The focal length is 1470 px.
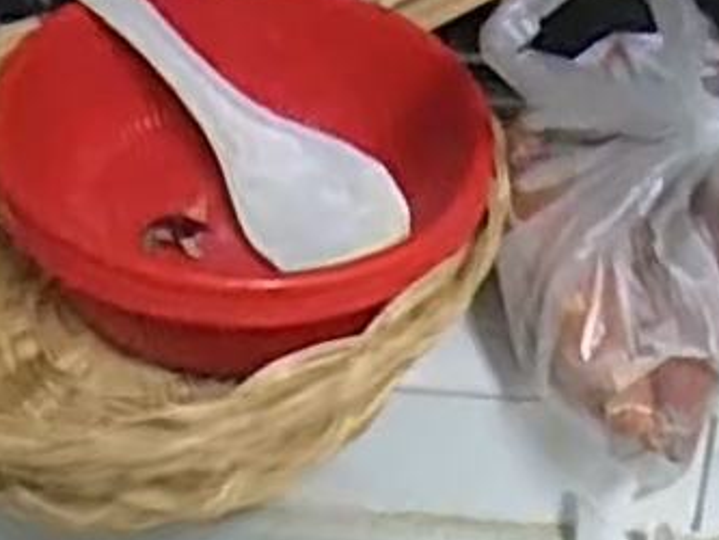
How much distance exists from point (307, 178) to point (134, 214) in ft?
0.223

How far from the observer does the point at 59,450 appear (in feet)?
1.531

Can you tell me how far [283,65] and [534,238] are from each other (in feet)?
0.425

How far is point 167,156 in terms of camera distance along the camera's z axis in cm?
57.8

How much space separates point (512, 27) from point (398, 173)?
0.437ft

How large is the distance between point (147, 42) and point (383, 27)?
0.301 ft

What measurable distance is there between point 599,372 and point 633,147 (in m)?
0.081

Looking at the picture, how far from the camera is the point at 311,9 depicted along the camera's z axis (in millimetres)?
590

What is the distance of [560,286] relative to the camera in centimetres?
53.1

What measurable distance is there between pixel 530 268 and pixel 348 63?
11.9 cm

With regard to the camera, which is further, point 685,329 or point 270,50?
point 270,50

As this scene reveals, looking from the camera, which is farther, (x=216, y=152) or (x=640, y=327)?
(x=216, y=152)

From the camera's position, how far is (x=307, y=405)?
0.476m

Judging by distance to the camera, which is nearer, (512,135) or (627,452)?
(627,452)

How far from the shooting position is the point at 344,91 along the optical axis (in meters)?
0.594

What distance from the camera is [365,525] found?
0.615 metres

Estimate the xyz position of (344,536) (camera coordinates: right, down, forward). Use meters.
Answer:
(-0.006, 0.111, 0.618)

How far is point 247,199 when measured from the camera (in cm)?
57.5

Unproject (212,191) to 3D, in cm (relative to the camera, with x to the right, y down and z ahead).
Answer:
(-5.6, -3.0, 57.5)

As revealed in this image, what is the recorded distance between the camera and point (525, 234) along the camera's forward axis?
54.4 centimetres

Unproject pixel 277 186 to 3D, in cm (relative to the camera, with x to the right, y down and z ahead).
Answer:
(-3.2, -3.3, 58.1)
